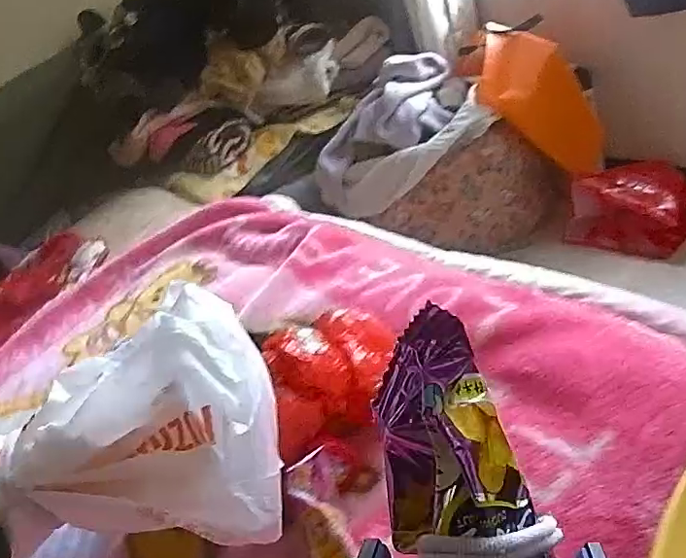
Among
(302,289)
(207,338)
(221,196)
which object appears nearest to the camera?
(207,338)

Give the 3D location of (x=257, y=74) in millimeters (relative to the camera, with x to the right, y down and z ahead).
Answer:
(-275, -617, 1716)

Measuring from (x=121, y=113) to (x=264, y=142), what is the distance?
461mm

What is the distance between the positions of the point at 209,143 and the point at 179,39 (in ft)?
1.172

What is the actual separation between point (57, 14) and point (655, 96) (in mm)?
2195

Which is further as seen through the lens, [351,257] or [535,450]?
[351,257]

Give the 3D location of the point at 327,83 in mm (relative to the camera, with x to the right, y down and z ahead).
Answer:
(-68, -603, 1774)

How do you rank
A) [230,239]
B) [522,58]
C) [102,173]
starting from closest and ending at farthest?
1. [230,239]
2. [522,58]
3. [102,173]

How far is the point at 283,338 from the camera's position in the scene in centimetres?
30.1

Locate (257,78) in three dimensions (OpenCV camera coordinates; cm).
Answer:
(-27.5, -60.8, 172.6)

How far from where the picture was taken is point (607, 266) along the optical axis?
1318mm

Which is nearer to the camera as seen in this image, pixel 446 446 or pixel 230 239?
pixel 446 446

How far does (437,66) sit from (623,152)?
58.5cm

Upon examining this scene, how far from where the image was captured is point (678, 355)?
0.285 m

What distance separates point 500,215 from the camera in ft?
4.943

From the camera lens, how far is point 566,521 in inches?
8.81

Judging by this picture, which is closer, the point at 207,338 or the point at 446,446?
the point at 446,446

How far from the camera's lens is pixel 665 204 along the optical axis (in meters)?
1.301

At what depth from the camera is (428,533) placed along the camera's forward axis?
9.3cm

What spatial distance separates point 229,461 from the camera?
13.0cm

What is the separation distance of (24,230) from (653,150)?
2094 mm

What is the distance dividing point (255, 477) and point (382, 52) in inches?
74.76

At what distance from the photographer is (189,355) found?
0.134 m
